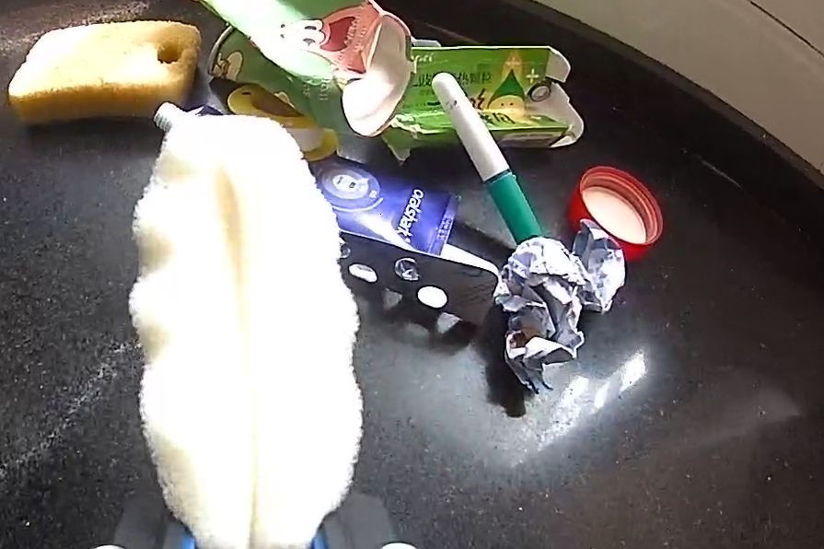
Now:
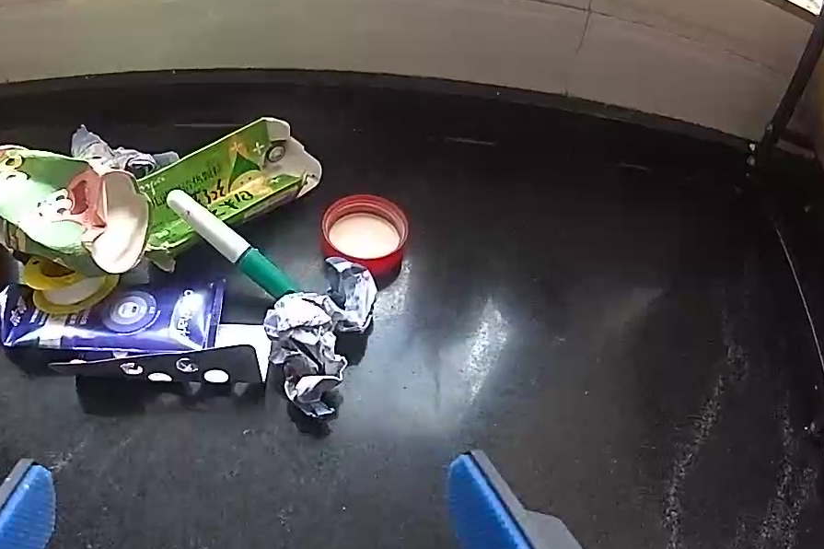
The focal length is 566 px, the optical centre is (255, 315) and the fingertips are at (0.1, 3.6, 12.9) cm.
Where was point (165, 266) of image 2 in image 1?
[398, 153]
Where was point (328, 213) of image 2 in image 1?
[586, 174]
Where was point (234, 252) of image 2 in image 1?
[490, 169]
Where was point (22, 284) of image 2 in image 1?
[221, 110]
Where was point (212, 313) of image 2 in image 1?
[440, 225]
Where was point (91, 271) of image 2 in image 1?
[326, 118]
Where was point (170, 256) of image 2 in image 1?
[410, 144]
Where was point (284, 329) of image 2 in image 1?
[536, 272]
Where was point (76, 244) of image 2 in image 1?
[326, 78]
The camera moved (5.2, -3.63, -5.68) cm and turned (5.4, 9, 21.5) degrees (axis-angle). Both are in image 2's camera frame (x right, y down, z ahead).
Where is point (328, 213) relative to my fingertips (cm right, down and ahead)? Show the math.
Match in image 1: (586, 174)
Lens distortion: too large to triangulate
Depth ≈ 33.2 cm
Right of the camera ≈ 4.4 cm
Down from the camera ≈ -6.1 cm
Offset = (right, down, depth) - fingertips = (4.4, -6.1, 33.2) - (0.1, 3.6, 12.9) = (4.3, -9.7, 20.3) cm
Is that point where the fingertips would close? no
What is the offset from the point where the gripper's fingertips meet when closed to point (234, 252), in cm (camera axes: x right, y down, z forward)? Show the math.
Match in image 1: (490, 169)
Lens distortion: too large to triangulate
Depth ≈ 30.5 cm
Right of the camera = (x - centre x) × depth / focal length = (234 - 255) × 30.5 / 566 = -1.1 cm
Down from the camera = (y - centre y) × depth / focal length = (252 - 315) × 30.5 / 566 = -3.4 cm
Offset = (right, down, depth) - fingertips = (-1.1, -3.4, 30.5) - (0.1, 3.6, 12.9) = (-1.2, -7.0, 17.6) cm
Is that point where the fingertips would close? no
